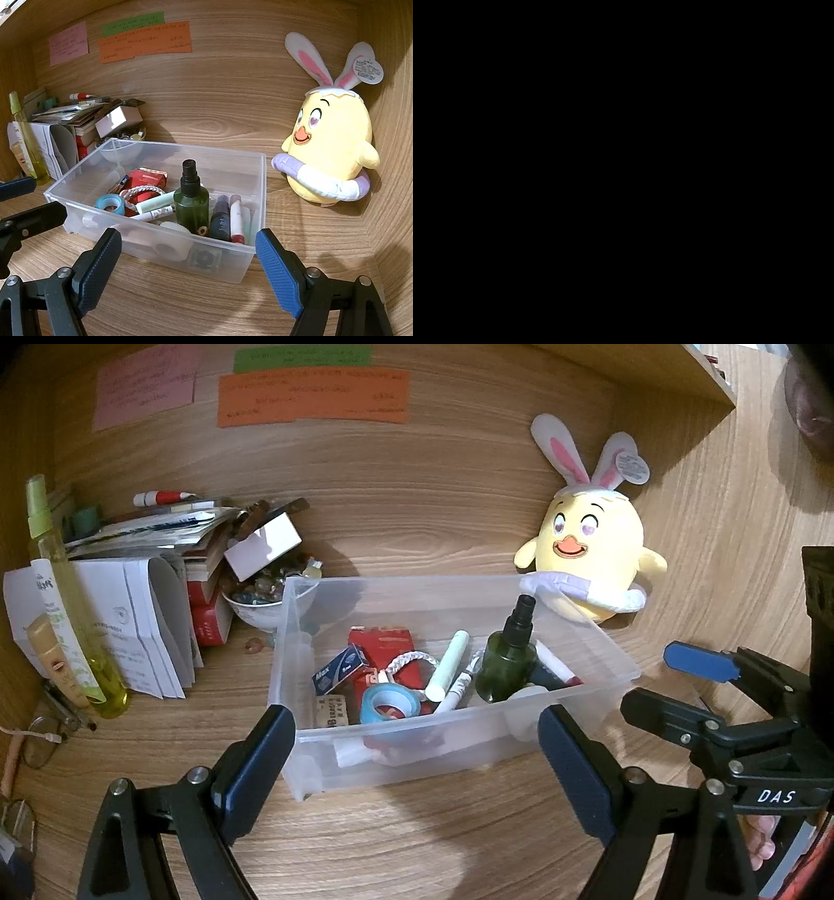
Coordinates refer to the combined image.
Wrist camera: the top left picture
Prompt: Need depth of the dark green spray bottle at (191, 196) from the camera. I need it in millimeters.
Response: 219 mm.

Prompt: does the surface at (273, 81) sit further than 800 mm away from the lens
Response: No.

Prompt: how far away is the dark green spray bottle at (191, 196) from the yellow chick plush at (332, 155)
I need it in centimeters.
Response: 18.3 cm.

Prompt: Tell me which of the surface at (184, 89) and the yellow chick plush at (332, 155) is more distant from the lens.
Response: The surface at (184, 89).

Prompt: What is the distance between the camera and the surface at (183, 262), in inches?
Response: 7.3 in.

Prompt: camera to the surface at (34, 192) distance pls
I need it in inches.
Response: 12.3 in.

